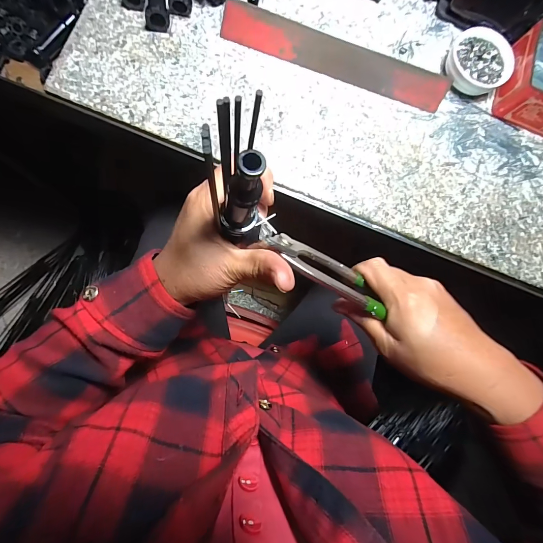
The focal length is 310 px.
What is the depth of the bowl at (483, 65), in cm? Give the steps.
Endpoints: (444, 62), (514, 62)
Physical size ≈ 8.2 cm
Apparent size = 514 - 444 = 70 px
Depth = focal length × physical size / apparent size = 310 × 8.2 / 70 = 36.3 cm
